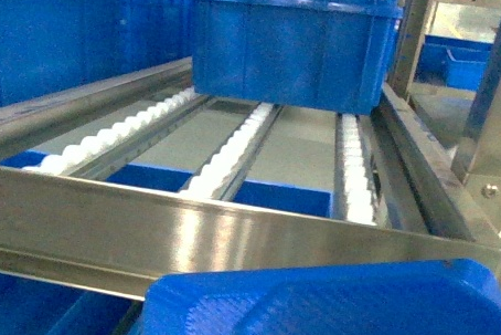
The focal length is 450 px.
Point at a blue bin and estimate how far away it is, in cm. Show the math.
Position in the image: (297, 12)
Endpoints: (195, 6), (396, 24)
Apparent size = sqrt((396 - 195)^2 + (24 - 6)^2) = 202 px
Physical size: about 32.4 cm
Depth = focal length * physical size / apparent size = 450 * 32.4 / 202 = 72.2 cm
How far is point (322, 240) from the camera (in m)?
0.314
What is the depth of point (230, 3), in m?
0.727
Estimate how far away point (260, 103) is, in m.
0.785
